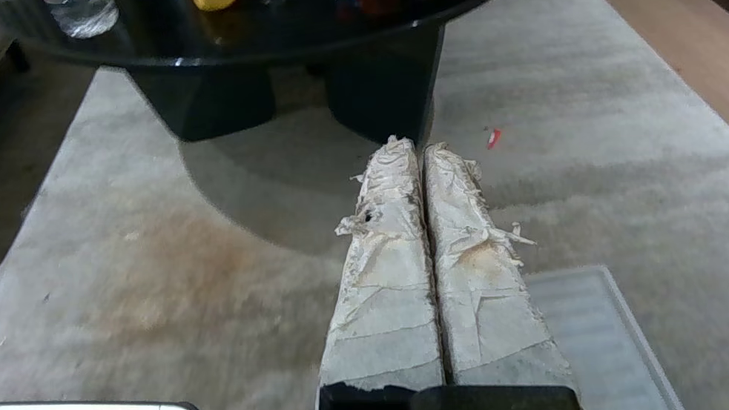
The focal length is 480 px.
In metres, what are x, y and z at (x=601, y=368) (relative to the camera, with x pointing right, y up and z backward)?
(0.347, -0.240, -0.698)

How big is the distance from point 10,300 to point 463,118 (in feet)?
3.15

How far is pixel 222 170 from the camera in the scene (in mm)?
1044

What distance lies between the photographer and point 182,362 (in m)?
0.77

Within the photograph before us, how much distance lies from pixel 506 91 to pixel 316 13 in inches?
26.69

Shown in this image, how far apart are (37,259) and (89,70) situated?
66.1 cm

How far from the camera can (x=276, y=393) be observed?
0.72 m

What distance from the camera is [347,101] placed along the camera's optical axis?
1.03m

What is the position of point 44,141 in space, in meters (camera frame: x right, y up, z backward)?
(-0.768, 0.154, -1.161)

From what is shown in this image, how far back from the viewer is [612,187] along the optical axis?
0.92 meters

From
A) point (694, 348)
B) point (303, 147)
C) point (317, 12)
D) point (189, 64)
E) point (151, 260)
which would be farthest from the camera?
point (303, 147)

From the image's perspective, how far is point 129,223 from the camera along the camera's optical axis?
96.8cm

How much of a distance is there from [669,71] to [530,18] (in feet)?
1.33

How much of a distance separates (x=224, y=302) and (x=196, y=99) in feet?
1.47

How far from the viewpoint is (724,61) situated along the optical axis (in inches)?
46.13

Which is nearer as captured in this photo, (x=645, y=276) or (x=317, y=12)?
(x=317, y=12)

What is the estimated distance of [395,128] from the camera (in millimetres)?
983

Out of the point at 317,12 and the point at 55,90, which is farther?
the point at 55,90

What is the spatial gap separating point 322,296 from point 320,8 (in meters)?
0.46

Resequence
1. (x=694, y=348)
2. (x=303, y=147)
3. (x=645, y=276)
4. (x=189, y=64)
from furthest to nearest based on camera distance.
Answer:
(x=303, y=147) > (x=645, y=276) > (x=694, y=348) > (x=189, y=64)

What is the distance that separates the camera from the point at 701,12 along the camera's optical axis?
1.33 m

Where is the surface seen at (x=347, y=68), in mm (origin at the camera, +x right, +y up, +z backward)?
(-34, 274, -953)

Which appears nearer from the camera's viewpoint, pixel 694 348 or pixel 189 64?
pixel 189 64
